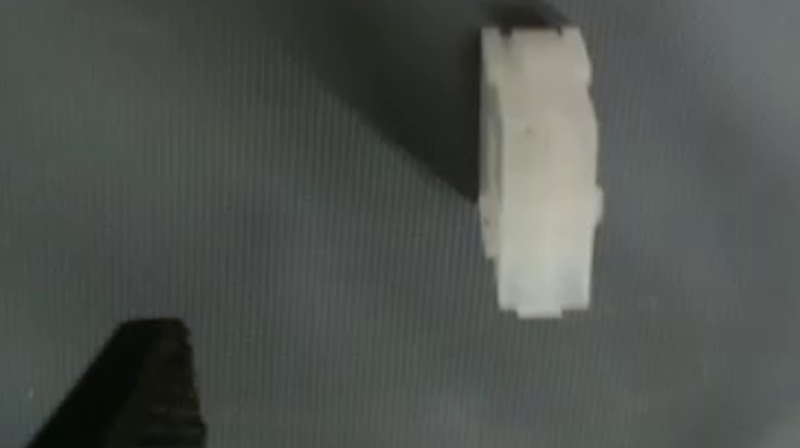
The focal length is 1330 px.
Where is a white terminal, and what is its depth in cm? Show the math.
Position in the image: (537, 165)
Edge pixels: (540, 20), (540, 317)
Size in the image = 317 - 20 = 297 px
Actual size ~ 3.3 cm
Distance from the camera = focal length * actual size / size in the image = 1330 * 3.3 / 297 = 14.8 cm
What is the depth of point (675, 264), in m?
0.162
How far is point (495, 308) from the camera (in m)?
0.165
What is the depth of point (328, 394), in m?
0.169
